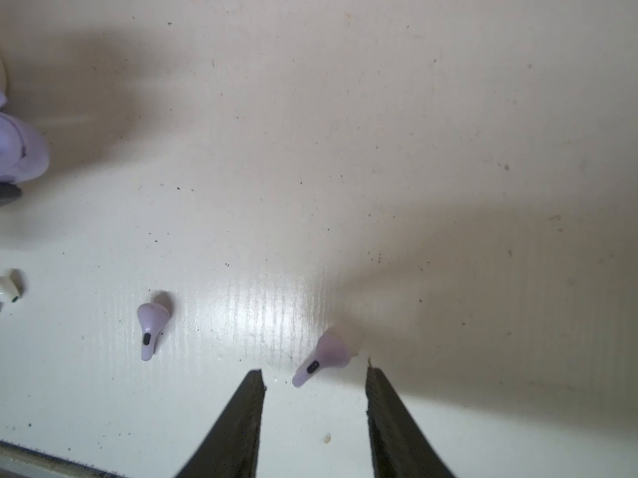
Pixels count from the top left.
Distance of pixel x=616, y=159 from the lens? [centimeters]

~10.5 cm

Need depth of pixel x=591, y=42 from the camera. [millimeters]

~104 mm

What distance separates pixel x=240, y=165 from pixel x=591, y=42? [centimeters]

~15.1 cm

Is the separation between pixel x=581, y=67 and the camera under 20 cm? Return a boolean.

True

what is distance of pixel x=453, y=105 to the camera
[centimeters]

~11.3 cm

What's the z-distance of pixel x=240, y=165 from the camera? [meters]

~0.131 m

